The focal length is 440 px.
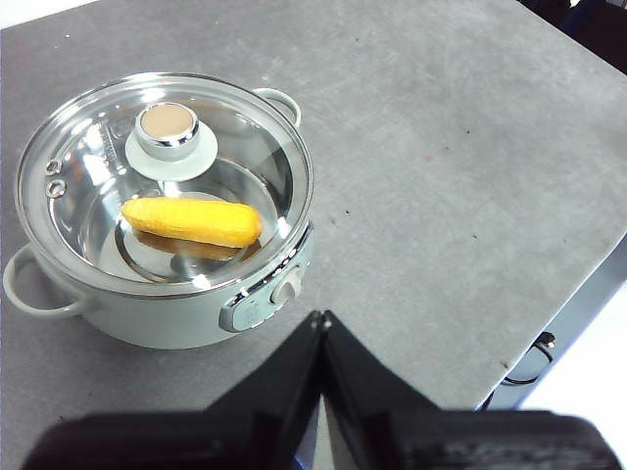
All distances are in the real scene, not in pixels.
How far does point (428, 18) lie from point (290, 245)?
2.033ft

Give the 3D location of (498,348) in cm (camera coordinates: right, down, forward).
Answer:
(19.4, 12.3, 48.8)

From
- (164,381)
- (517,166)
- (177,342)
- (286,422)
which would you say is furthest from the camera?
(517,166)

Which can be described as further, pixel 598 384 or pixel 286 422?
pixel 598 384

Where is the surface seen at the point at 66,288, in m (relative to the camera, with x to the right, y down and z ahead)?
(-0.194, 0.040, 0.341)

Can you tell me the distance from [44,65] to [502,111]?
2.176 feet

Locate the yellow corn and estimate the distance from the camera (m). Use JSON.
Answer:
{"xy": [192, 221], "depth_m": 0.426}

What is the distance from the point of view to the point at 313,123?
0.63 meters

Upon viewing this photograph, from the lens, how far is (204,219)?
0.43 m

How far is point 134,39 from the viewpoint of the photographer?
659mm

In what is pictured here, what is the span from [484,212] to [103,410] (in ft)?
1.60

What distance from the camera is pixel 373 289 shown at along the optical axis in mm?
506

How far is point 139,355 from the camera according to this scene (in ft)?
1.42

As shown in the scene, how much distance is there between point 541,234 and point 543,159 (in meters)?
0.14

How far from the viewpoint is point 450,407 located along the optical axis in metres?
0.45

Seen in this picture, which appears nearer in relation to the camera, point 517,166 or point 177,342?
point 177,342

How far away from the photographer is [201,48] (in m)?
0.67

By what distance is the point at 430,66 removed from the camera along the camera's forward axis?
28.69 inches
